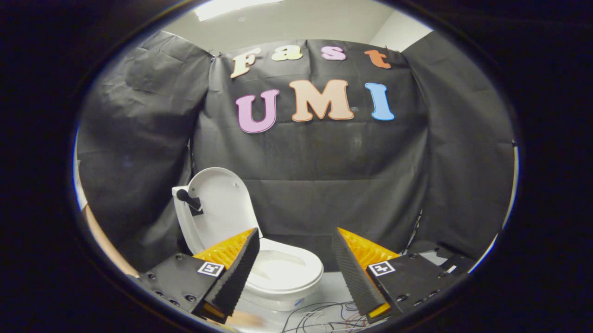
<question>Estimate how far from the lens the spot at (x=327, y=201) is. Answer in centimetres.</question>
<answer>82.7</answer>
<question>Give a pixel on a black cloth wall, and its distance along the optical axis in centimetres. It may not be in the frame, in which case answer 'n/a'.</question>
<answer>(x=324, y=185), 82.2 cm</answer>
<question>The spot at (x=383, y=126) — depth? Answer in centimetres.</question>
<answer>74.1</answer>
